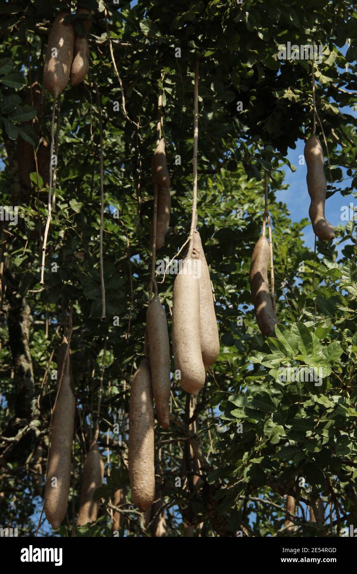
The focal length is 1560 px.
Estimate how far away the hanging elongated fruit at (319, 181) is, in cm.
479.3
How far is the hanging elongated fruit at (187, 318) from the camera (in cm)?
397.2
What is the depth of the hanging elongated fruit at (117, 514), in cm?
698.3
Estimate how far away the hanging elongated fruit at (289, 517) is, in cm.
689.6
